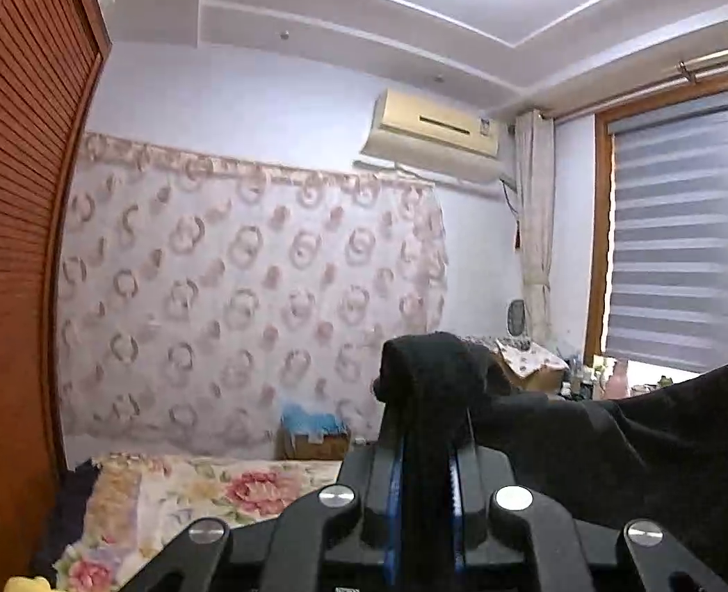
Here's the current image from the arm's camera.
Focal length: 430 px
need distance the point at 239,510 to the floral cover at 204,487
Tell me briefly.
Straight-line distance, the point at 239,510 to the floral cover at 204,487: 0.18 meters.

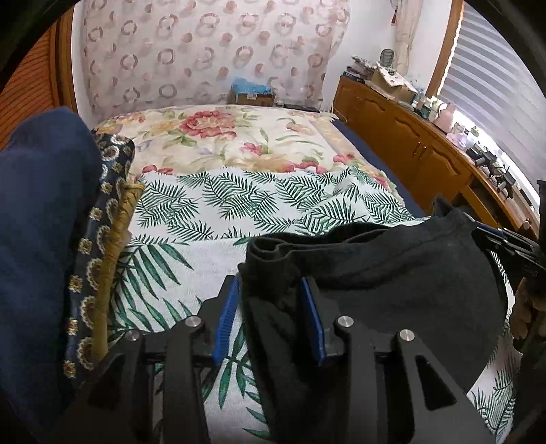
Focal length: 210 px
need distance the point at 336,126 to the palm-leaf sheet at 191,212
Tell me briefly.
Straight-line distance, the point at 336,126 to the palm-leaf sheet at 191,212: 1.03 meters.

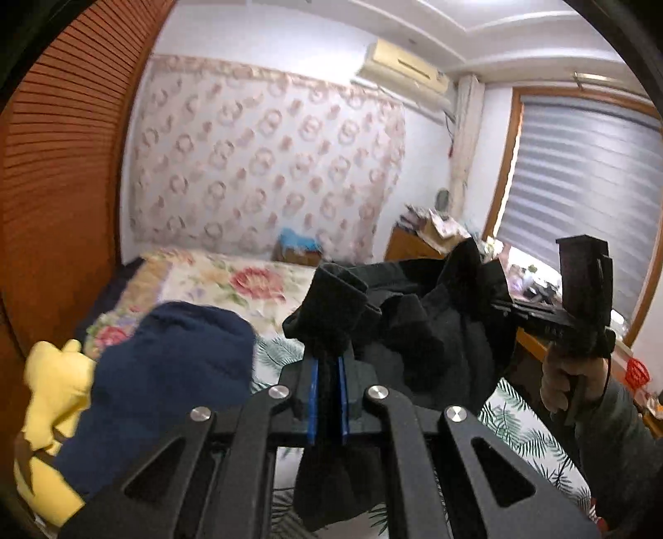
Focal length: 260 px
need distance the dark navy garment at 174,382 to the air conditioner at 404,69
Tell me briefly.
Straight-line distance, the dark navy garment at 174,382 to the air conditioner at 404,69: 2.33 meters.

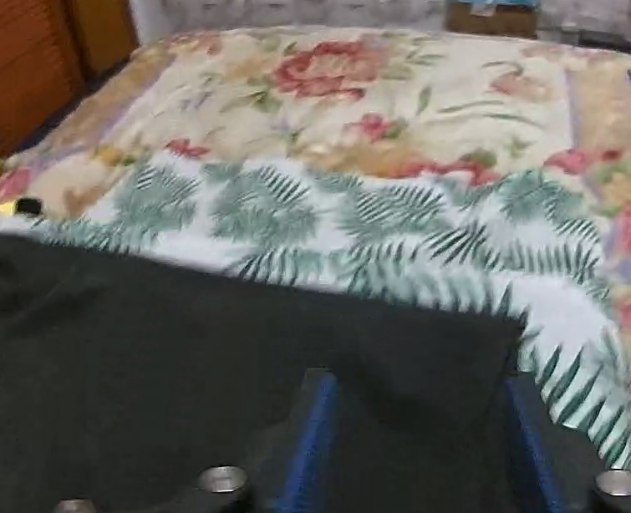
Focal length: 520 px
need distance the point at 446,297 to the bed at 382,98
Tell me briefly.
Straight-line distance, the point at 446,297 to the bed at 382,98: 0.83 meters.

